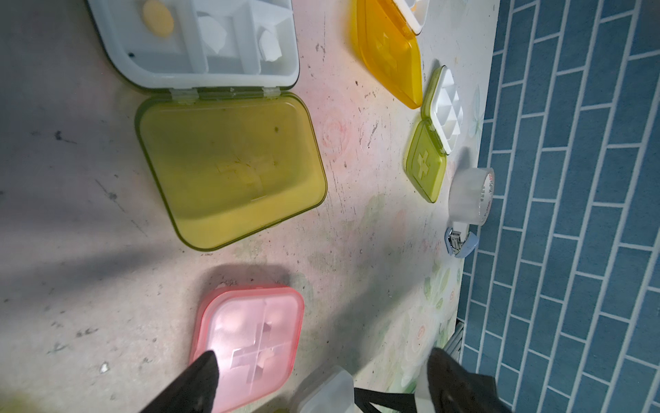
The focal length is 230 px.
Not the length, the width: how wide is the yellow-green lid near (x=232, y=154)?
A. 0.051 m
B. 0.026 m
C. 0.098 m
C
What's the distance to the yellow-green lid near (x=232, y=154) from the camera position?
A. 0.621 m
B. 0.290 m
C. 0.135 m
C
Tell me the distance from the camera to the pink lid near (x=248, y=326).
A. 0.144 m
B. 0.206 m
A
